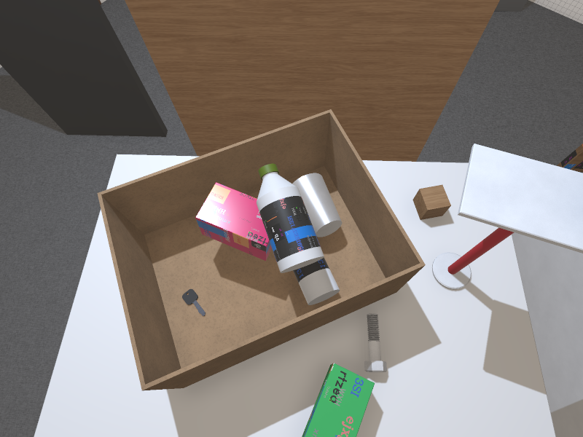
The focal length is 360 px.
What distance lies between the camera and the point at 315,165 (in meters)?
0.746

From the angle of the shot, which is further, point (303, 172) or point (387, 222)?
point (303, 172)

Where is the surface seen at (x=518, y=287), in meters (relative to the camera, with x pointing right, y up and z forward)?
(0.409, -0.124, 0.650)

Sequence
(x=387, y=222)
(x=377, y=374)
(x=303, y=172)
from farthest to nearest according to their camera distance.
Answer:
(x=303, y=172)
(x=377, y=374)
(x=387, y=222)

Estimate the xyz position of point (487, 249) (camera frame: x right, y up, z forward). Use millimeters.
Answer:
(289, -46, 530)

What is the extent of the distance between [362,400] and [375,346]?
0.320 ft

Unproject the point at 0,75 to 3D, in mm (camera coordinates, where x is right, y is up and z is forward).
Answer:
(-1708, 840, 2115)

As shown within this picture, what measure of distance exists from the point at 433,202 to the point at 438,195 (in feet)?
0.061

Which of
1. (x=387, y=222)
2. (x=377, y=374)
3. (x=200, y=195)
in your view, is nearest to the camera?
(x=387, y=222)

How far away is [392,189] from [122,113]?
149.8 centimetres

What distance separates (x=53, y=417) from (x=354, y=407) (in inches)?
19.02

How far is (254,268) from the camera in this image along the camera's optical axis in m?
0.674

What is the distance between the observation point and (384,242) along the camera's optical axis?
597mm

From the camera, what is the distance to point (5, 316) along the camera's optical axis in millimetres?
1533

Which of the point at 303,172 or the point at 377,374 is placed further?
the point at 303,172

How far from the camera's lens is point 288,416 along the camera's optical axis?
57.5cm

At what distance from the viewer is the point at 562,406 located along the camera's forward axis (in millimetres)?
844

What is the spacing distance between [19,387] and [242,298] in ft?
4.423

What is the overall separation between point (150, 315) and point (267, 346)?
18.9 cm

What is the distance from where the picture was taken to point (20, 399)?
139.9 cm

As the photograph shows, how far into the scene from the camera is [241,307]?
25.39 inches

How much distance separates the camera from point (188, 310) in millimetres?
645
